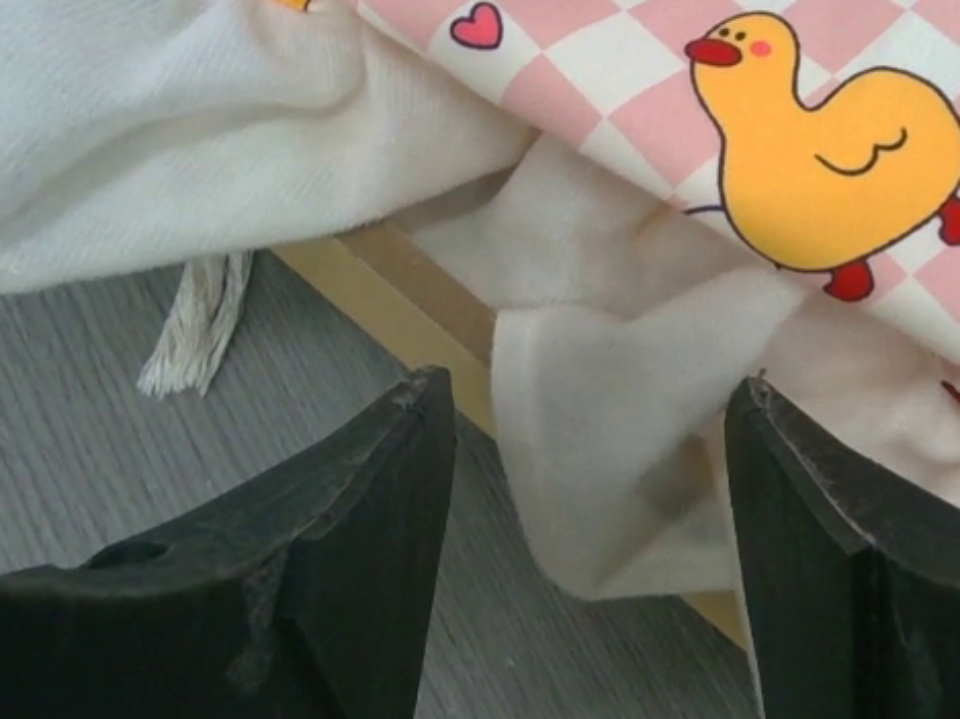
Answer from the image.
Measure how far the ruffle located at x=629, y=404 is from the gripper's fingertips.
Around 0.012 meters

Robot, how far are your fingertips from the rail located at x=406, y=302?
Around 0.039 meters

